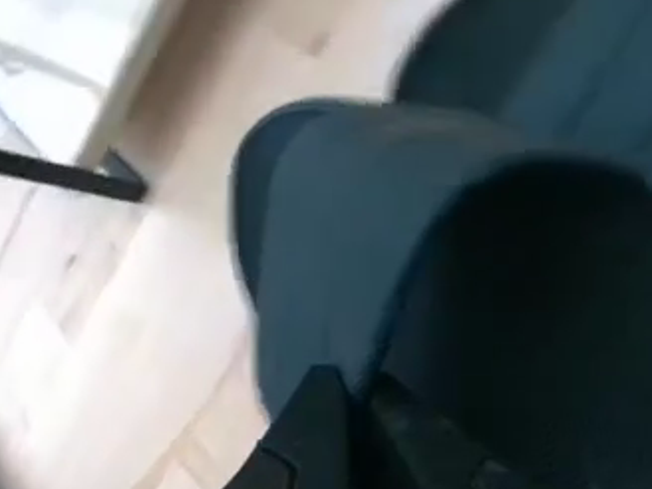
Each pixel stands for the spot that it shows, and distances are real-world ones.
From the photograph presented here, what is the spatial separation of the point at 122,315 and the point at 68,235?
6.5cm

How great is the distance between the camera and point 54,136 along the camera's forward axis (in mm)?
305

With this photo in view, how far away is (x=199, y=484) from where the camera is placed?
0.966 ft

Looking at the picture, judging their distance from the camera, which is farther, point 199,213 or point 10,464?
point 10,464

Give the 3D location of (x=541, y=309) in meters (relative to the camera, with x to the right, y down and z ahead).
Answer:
(0.047, 0.014, 0.140)

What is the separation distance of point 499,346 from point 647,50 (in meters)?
0.088

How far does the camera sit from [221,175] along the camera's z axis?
1.010 feet

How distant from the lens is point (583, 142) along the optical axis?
6.73 inches

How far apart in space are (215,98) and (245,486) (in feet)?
0.888

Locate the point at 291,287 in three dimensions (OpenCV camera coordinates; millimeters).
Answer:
(-7, 9, 131)

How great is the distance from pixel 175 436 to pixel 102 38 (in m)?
0.188

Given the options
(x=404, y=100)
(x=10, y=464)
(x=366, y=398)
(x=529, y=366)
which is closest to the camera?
(x=366, y=398)

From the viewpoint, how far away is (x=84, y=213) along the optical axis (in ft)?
1.171

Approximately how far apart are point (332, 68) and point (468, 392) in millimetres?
185

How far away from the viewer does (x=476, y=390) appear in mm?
132

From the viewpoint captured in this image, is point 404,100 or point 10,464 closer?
point 404,100

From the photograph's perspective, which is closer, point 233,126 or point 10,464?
point 233,126

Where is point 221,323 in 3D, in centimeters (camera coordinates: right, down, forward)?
(-4.9, 3.7, 29.9)

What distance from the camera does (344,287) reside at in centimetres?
11.2

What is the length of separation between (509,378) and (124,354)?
0.245m

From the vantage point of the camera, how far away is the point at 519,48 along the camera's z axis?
199mm

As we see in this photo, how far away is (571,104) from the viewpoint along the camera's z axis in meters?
0.176

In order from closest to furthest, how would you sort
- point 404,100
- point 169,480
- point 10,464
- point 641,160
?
point 641,160 < point 404,100 < point 169,480 < point 10,464
